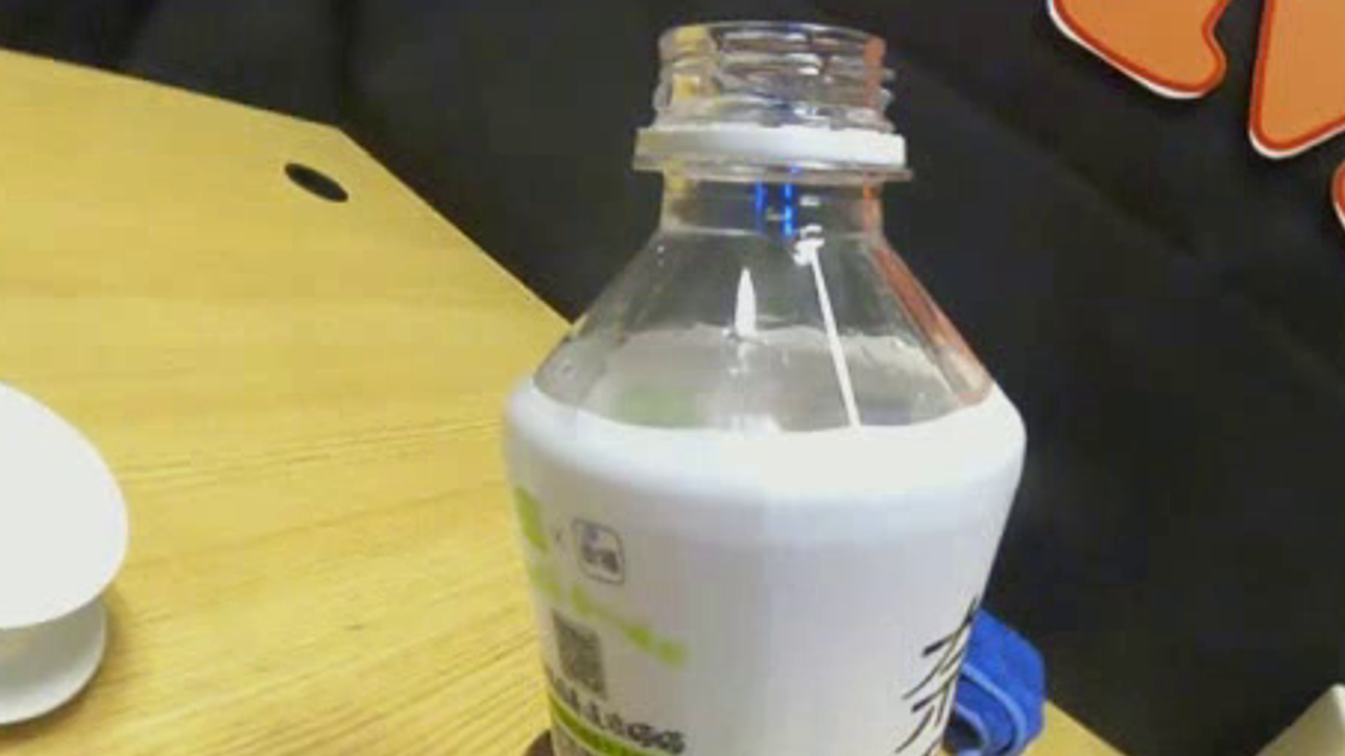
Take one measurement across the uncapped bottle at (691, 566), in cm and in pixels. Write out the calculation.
True span ≈ 4.2 cm
Endpoints: (522, 523), (963, 637)
Span in pixels = √((963 − 522)² + (637 − 523)²) = 455 px
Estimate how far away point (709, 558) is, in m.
0.07
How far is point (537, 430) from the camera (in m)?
0.08
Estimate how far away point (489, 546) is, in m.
0.36
